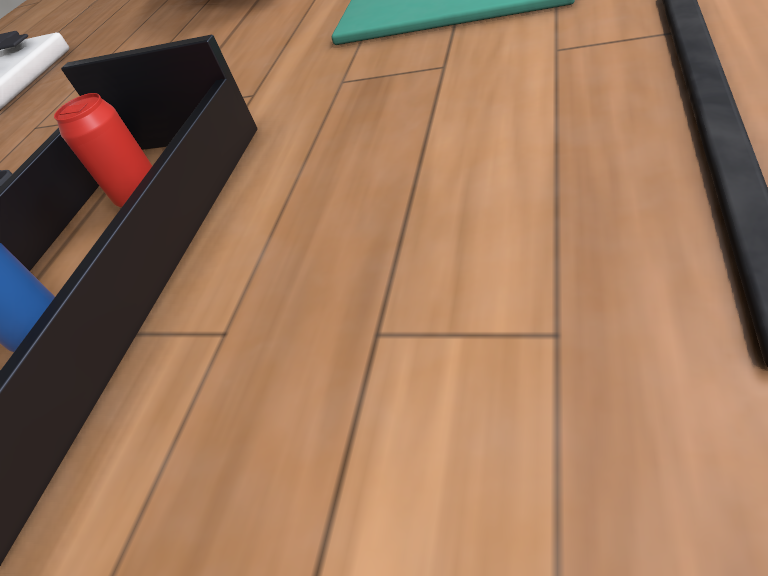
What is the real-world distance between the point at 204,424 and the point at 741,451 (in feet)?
1.020

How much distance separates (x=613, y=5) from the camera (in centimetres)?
61.9

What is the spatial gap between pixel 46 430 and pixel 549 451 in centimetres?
31.9

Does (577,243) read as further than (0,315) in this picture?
No

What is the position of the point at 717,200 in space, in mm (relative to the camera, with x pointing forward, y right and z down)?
(392, 232, -61)

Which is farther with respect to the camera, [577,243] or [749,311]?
[577,243]

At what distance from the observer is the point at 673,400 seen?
0.304m

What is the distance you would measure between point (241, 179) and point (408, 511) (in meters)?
0.389

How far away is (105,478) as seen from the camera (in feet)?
1.198

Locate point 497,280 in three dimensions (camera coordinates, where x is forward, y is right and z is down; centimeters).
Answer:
(39.4, 7.9, -0.5)

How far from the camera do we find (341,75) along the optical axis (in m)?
0.674

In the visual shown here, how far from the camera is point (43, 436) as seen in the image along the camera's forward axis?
0.370 meters

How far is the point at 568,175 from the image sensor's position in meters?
0.449

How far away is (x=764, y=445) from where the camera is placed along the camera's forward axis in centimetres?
27.8

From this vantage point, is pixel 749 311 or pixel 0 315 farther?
pixel 0 315

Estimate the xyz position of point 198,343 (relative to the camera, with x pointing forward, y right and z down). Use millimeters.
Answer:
(428, -141, 42)

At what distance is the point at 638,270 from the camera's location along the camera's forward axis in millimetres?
369

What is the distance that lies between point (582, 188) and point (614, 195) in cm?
2.5

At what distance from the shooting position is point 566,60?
56.7cm

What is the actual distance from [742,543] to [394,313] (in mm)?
232

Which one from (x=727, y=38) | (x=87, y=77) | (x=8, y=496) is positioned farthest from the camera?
(x=87, y=77)

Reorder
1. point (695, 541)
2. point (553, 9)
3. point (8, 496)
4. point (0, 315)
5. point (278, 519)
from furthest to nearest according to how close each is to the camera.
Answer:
point (553, 9) > point (0, 315) > point (8, 496) > point (278, 519) > point (695, 541)

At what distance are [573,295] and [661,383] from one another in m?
0.080
